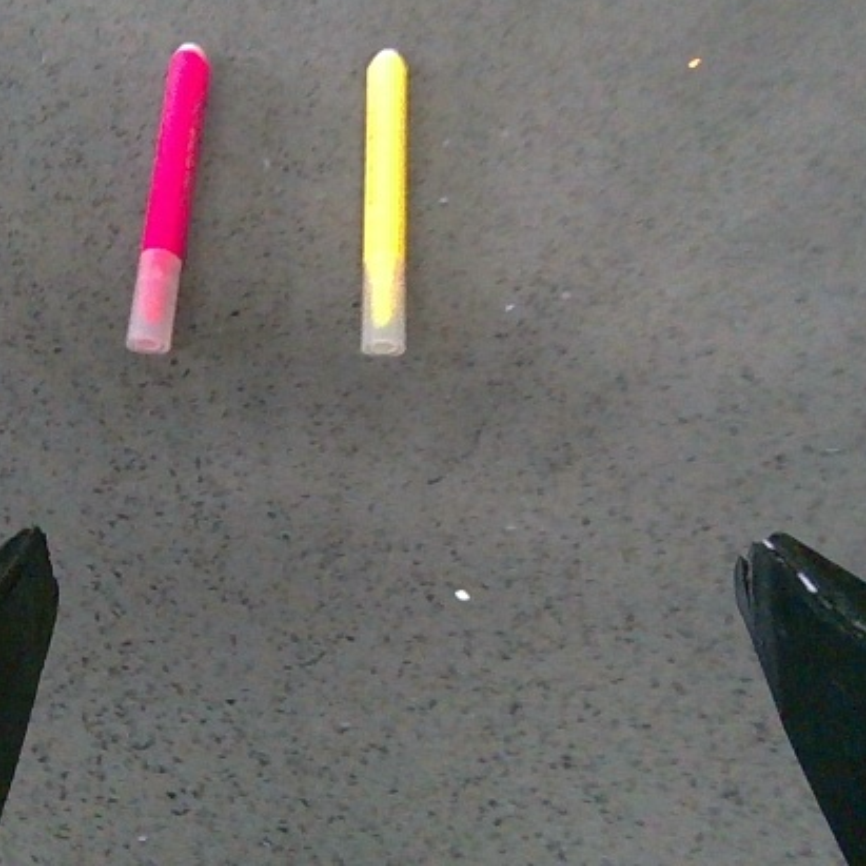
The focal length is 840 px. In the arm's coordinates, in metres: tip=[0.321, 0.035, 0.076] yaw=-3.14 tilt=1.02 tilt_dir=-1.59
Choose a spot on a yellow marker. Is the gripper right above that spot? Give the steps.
Yellow marker: pixel (386, 76)
Going straight down, the gripper lands at: (312, 718)
Error right in the picture ≈ 0.025 m
Error up in the picture ≈ 0.237 m
Picture right, in the arm's axes = (cos(yaw), sin(yaw)) = (cos(-3.14), sin(-3.14)) = (-1.000, -0.002)
Picture up, in the arm's axes = (-sin(yaw), cos(yaw)) = (0.002, -1.000)
Move = error right × picture right + error up × picture up = 0.025 × (-1.000, -0.002) + 0.237 × (0.002, -1.000) = (-0.025, -0.237) m
New position = tip + move = (0.321, 0.035) + (-0.025, -0.237) = (0.296, -0.202) m
Distance to move = √((-0.025)² + (-0.237)²) = 0.238 m
Lined up (within 0.02 m)? 0.238 ≥ 0.02, so no
